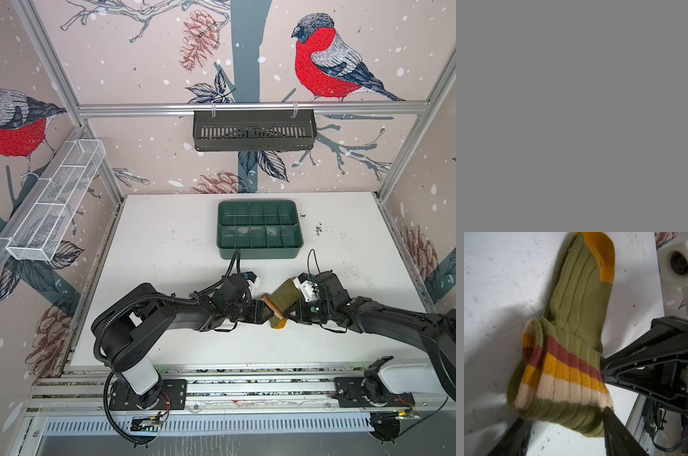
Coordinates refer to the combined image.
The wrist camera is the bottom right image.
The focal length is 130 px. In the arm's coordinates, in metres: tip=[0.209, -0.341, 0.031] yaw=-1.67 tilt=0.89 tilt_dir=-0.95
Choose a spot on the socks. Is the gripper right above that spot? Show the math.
Socks: pixel (574, 306)
Where the gripper would land: (565, 414)
Error right in the picture ≈ 0.018 m
Error up in the picture ≈ 0.083 m
Picture right, in the arm's axes = (cos(yaw), sin(yaw)) = (cos(-1.67), sin(-1.67)) = (-0.099, -0.995)
Picture up, in the arm's axes = (-sin(yaw), cos(yaw)) = (0.995, -0.099)
Move = error right × picture right + error up × picture up = 0.018 × (-0.099, -0.995) + 0.083 × (0.995, -0.099) = (0.081, -0.026) m
Target = tip + move = (0.209, -0.341) + (0.081, -0.026) = (0.290, -0.367) m
Length of the move = √(0.081² + (-0.026)²) = 0.085 m
Lined up (within 0.02 m)? 0.085 ≥ 0.02, so no
